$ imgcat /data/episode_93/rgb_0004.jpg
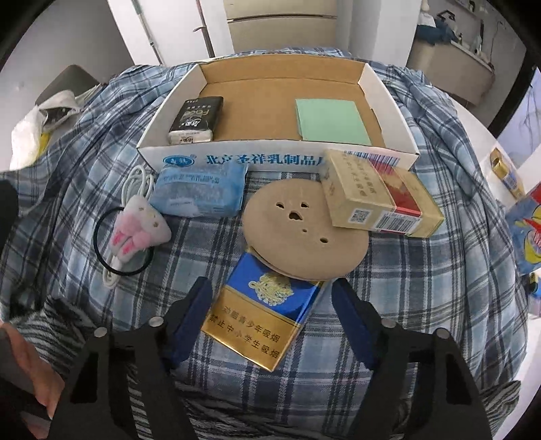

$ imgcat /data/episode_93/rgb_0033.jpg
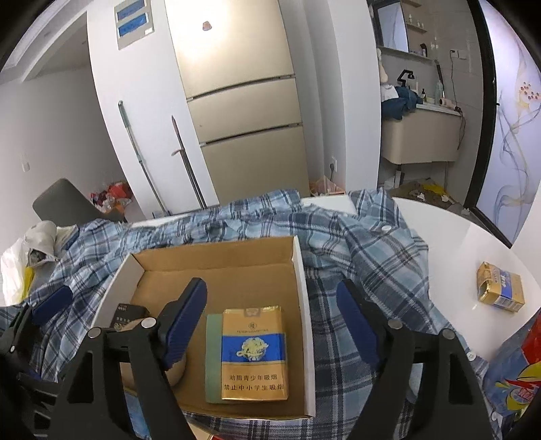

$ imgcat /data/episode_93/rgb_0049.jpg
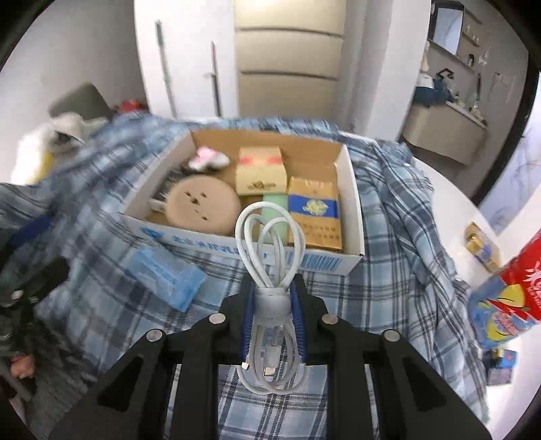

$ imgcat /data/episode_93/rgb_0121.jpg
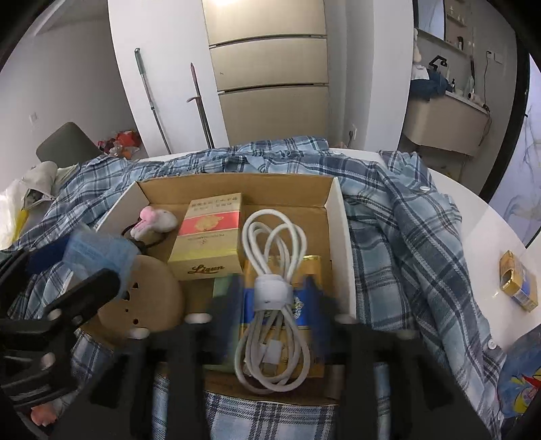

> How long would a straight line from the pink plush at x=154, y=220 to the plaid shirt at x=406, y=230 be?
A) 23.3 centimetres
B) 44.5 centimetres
A) 23.3 centimetres
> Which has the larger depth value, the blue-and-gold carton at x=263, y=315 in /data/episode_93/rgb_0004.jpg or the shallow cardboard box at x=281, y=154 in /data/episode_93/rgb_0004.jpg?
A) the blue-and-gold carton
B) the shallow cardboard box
B) the shallow cardboard box
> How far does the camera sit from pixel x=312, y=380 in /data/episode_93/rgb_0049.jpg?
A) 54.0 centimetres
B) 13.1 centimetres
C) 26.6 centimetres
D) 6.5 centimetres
B) 13.1 centimetres
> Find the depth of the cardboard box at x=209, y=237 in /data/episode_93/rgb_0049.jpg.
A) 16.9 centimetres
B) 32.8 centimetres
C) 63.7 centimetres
A) 16.9 centimetres
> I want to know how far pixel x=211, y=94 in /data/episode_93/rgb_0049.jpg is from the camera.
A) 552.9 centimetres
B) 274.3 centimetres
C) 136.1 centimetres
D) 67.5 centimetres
C) 136.1 centimetres
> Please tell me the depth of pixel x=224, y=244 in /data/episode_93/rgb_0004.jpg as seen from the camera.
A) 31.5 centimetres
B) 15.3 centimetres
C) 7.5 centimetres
B) 15.3 centimetres
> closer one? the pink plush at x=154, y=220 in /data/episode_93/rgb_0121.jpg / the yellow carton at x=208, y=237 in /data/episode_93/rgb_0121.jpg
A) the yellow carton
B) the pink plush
A) the yellow carton
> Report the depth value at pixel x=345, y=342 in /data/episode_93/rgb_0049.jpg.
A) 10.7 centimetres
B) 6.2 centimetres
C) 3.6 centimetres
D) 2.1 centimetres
B) 6.2 centimetres
